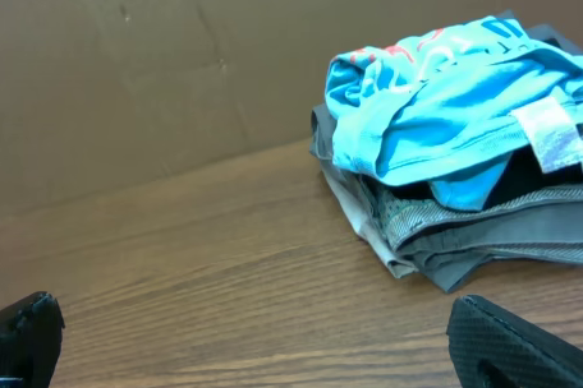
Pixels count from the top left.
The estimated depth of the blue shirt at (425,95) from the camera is 0.30 metres.
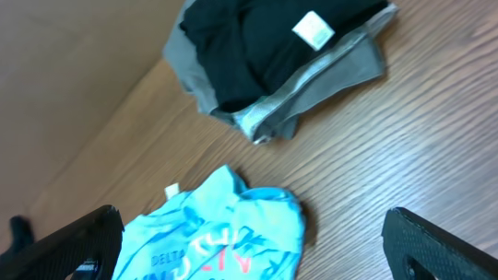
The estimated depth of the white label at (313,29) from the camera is 0.31 metres.
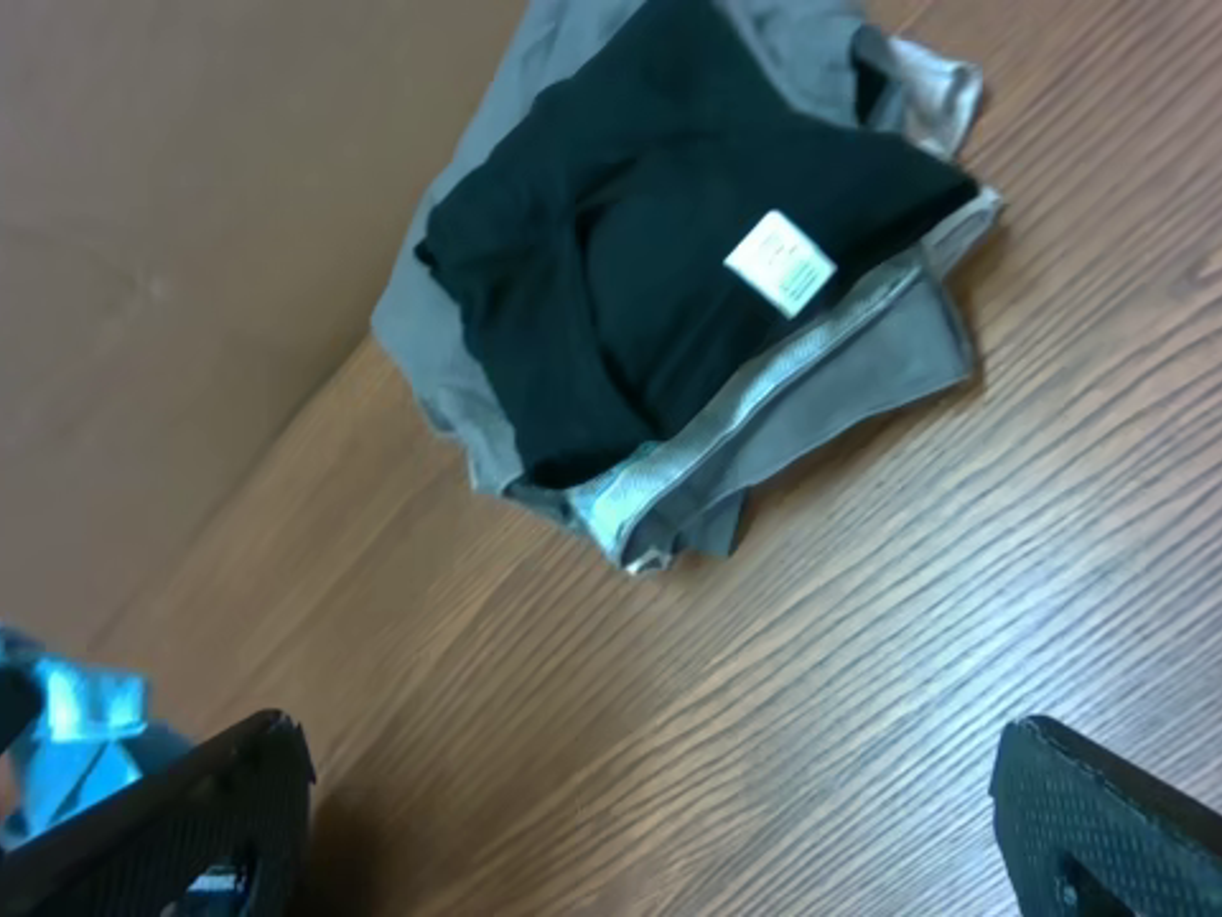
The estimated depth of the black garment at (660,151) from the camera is 0.38 metres.
